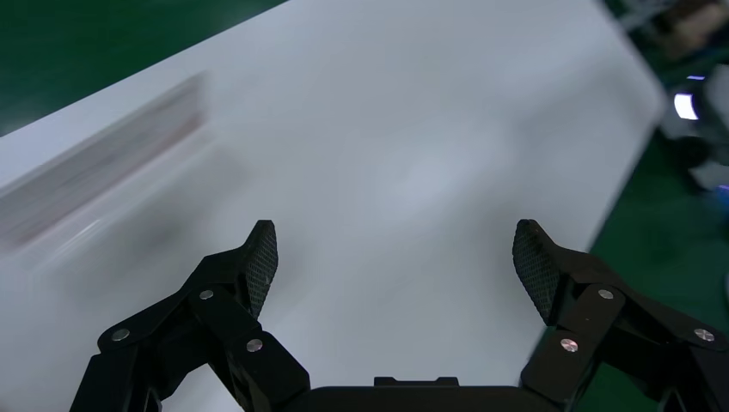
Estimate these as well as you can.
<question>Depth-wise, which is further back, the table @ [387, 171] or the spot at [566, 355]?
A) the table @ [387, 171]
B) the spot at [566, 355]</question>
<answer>A</answer>
